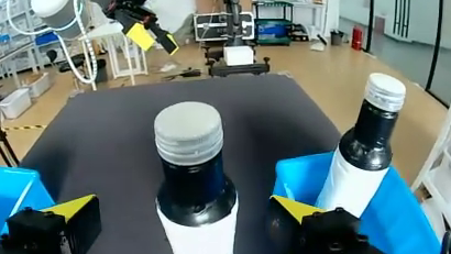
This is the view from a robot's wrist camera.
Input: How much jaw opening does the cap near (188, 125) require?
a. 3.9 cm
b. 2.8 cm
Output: a
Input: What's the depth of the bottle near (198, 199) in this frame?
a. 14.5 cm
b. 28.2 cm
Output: a
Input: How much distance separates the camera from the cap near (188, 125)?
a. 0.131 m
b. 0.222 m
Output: a
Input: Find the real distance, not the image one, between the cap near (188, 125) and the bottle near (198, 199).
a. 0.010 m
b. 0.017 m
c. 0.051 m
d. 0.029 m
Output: c
